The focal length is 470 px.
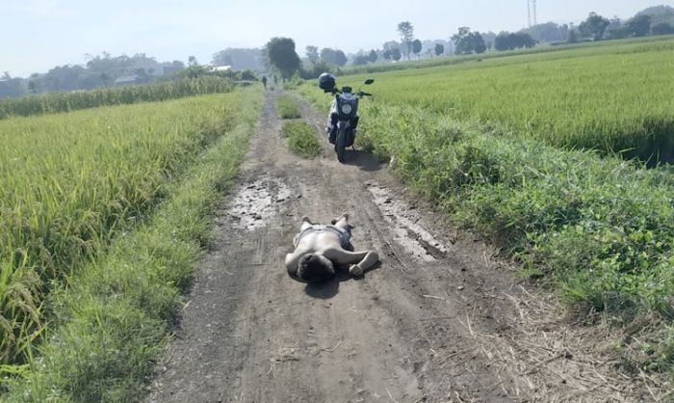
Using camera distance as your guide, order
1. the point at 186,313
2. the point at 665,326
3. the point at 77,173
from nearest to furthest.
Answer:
the point at 665,326 → the point at 186,313 → the point at 77,173

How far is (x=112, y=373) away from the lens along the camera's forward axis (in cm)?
274

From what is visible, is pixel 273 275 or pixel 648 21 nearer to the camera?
pixel 273 275

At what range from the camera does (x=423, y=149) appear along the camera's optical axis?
6.37m

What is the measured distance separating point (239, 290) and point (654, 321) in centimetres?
291

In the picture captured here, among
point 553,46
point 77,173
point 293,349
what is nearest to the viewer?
point 293,349

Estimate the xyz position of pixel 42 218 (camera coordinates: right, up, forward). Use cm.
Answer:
(-268, -15, 424)

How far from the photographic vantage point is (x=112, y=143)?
309 inches

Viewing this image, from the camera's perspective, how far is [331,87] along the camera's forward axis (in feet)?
28.8

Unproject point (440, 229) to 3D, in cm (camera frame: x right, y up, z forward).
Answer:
(108, -30, 488)

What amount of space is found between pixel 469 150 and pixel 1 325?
4654 mm

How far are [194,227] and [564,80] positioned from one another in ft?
35.6

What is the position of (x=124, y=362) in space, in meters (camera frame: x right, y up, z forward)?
(-1.30, -0.98, 2.86)

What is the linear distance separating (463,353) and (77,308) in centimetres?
272

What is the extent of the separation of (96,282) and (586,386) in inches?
138

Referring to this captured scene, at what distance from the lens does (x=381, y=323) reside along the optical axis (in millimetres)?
3225

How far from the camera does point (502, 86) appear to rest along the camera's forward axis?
12.1 m

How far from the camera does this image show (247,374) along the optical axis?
9.23 ft

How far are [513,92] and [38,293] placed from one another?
987 cm

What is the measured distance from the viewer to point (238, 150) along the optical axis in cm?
959

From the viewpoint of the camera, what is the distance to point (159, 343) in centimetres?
313

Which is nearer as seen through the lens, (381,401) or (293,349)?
(381,401)

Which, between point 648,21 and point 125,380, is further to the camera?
point 648,21
